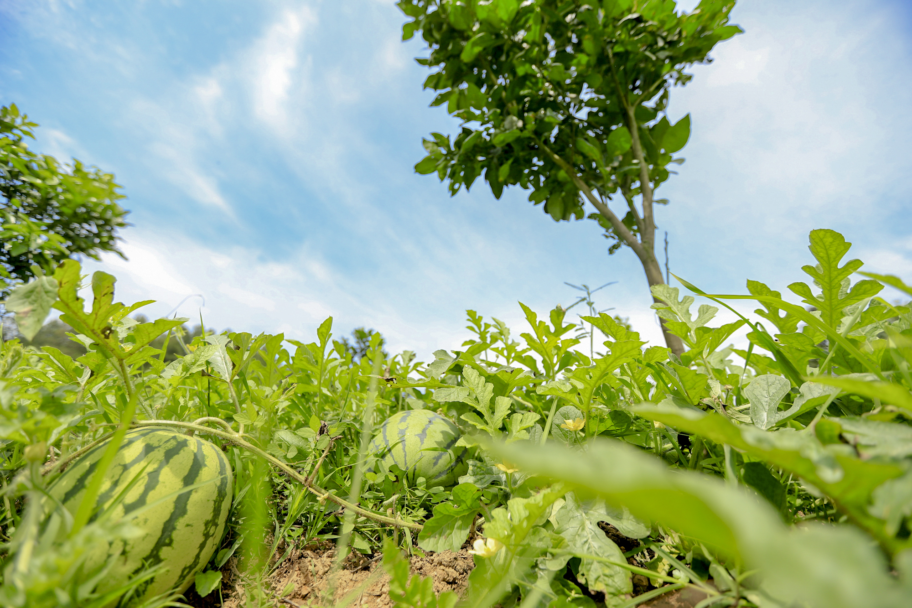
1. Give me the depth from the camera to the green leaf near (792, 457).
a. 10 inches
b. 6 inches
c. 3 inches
a
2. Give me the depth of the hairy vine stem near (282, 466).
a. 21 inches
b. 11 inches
a
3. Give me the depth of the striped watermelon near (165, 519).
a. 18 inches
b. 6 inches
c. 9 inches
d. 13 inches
a
